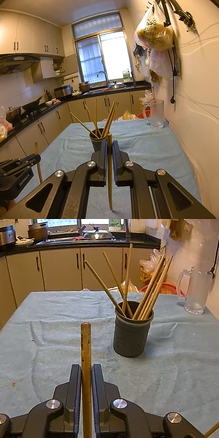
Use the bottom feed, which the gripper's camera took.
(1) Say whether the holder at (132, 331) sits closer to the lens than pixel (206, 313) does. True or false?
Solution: true
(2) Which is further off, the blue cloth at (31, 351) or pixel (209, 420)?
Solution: blue cloth at (31, 351)
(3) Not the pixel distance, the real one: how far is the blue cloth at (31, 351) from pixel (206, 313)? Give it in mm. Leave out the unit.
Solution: 594
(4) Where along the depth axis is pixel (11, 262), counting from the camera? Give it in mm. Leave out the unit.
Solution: 1369
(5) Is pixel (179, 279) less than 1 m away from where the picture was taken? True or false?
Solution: true
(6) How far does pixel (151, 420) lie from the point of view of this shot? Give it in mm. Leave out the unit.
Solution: 70
